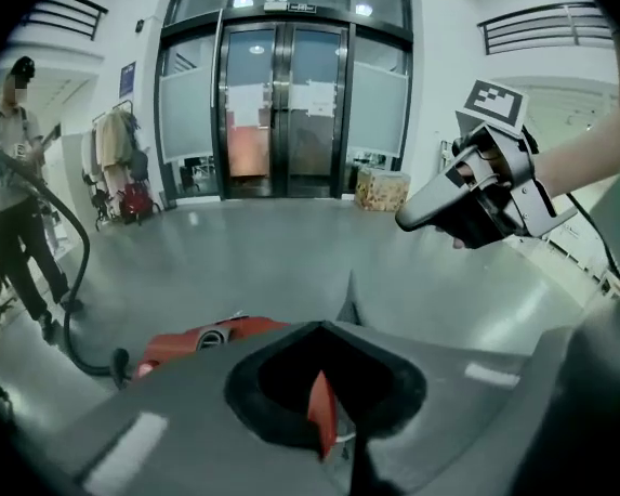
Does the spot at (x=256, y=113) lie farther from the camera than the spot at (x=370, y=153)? No.
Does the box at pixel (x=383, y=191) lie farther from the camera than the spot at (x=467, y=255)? Yes.
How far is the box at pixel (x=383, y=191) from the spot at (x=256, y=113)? 1.77 m.
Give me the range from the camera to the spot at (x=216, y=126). 1.52 m.
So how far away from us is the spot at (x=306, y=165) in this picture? 1.93 m.
